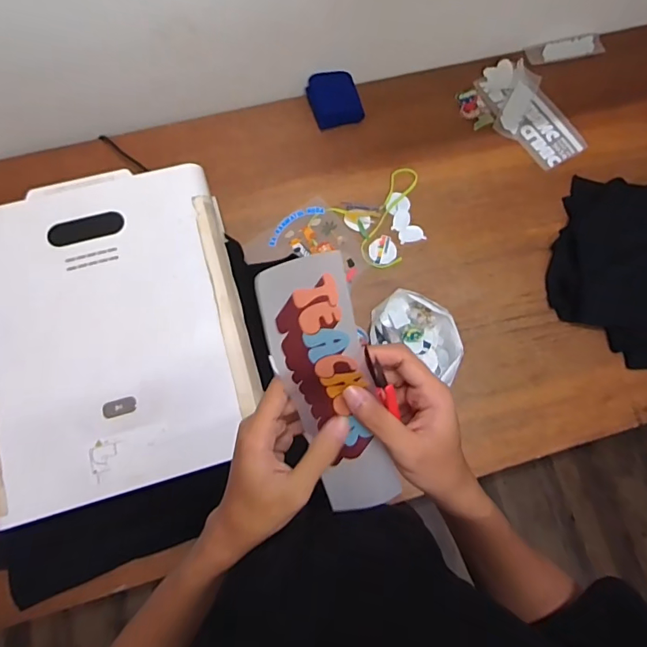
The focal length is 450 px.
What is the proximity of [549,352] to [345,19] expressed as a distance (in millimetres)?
814

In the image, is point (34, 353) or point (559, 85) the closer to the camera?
point (34, 353)

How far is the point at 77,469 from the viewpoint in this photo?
642 mm

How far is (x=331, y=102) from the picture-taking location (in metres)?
1.014

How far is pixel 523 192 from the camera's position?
99.1 centimetres

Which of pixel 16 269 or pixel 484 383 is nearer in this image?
pixel 16 269

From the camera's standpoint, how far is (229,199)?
969mm

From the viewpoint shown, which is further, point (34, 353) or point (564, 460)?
point (564, 460)

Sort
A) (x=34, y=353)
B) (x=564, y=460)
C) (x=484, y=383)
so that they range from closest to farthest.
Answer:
1. (x=34, y=353)
2. (x=484, y=383)
3. (x=564, y=460)

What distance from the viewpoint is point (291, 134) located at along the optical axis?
103.0 centimetres

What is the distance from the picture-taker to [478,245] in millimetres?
955

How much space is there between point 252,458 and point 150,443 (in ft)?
1.355

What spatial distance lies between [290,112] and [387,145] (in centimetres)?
24.1

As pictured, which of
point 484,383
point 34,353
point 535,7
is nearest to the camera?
point 34,353

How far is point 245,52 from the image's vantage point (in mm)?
931

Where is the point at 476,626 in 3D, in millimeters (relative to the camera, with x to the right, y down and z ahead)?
(130, 257, 378)

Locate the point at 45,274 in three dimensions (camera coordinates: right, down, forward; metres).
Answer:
(-0.439, -0.078, 0.705)

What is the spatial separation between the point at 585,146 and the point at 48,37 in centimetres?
112.5

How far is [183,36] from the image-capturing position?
2.787 ft

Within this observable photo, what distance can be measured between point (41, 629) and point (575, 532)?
1.759 meters

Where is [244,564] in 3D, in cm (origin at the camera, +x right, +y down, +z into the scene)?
(-7.7, 23.6, 43.5)

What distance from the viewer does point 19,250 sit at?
0.715 m

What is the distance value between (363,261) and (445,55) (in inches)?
21.98
